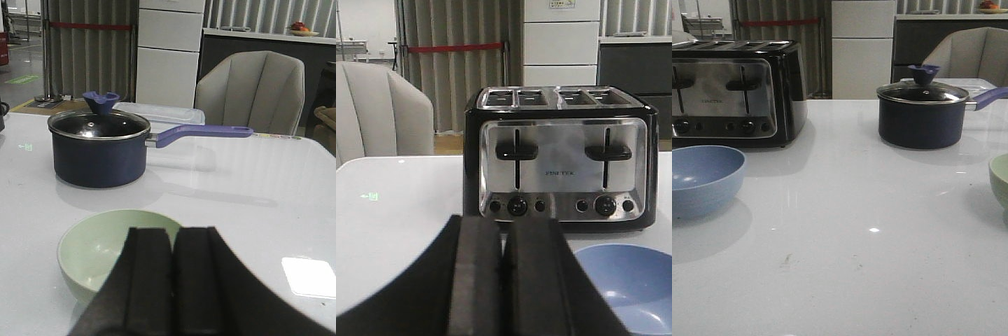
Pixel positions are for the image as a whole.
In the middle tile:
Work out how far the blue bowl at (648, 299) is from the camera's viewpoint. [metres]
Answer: About 0.414 metres from the camera.
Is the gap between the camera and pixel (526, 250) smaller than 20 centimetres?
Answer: Yes.
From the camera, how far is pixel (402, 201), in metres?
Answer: It's roughly 0.686 metres from the lens.
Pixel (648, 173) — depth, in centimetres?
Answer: 52.8 centimetres.
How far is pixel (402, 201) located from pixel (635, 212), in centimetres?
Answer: approx 36.7 centimetres
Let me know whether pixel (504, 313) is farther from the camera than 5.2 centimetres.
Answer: Yes.
